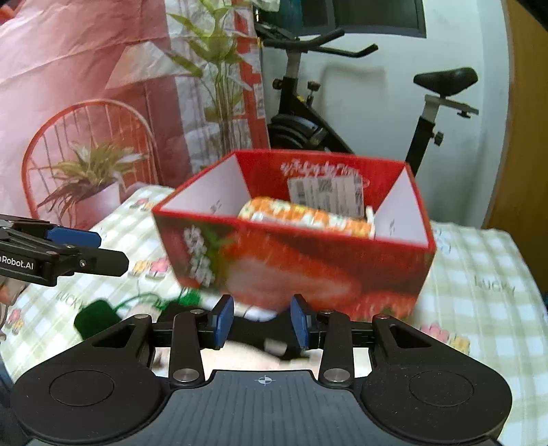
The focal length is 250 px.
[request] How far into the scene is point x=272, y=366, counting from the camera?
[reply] That's 21.6 centimetres.
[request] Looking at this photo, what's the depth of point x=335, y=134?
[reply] About 96.8 centimetres.
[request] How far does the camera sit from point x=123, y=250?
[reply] 44.8 centimetres from the camera.
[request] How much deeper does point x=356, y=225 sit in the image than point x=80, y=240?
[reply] Just about 14.4 centimetres.
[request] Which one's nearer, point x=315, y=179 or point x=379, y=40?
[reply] Point x=315, y=179 is closer.
